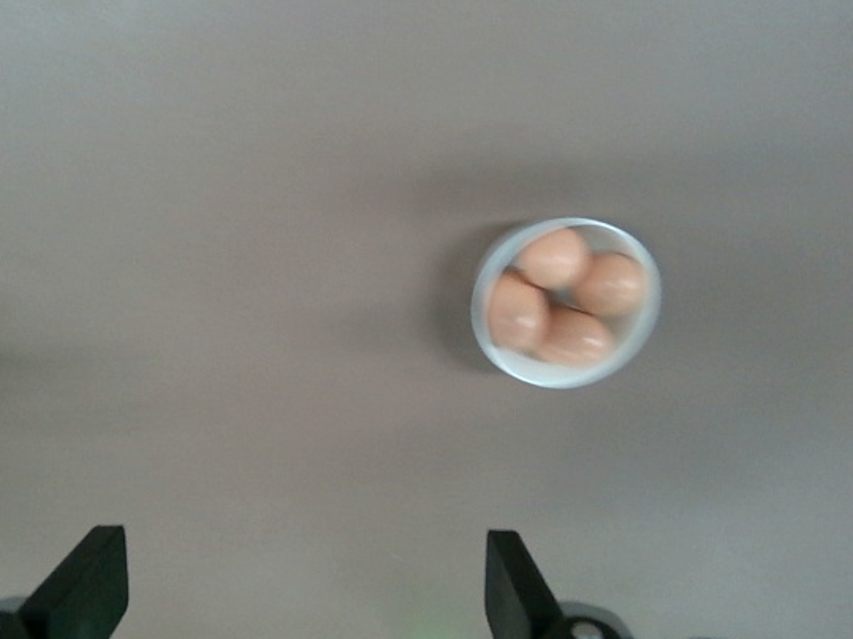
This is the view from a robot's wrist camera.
State whether the orange-brown egg near <578, 340> appears left or right of the gripper.

Right

Give the sideways, vertical and forward/back distances from the fingertips to the bowl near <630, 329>. Roughly is fine.

8 inches right, then 1 inch up, then 10 inches forward

Camera-to-orange-brown egg near <578, 340> range? Roughly is fine.

~16 inches

